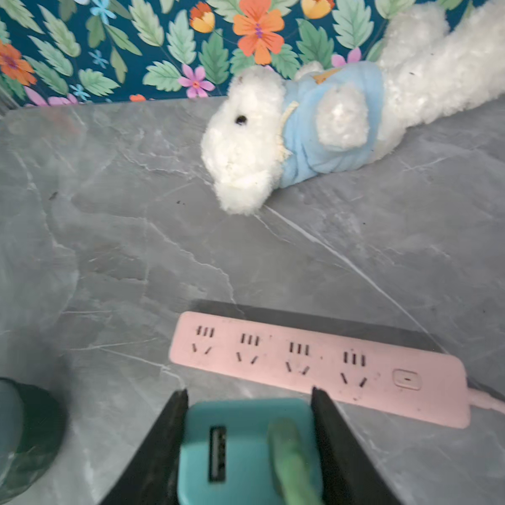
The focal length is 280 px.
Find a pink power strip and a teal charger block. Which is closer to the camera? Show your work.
Pink power strip: pixel (395, 379), depth: about 20.1 cm
Teal charger block: pixel (247, 486), depth: about 7.0 cm
Comparison: 7.0 < 20.1
Closer: teal charger block
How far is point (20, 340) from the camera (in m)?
0.328
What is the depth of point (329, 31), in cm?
35.9
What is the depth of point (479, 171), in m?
0.289
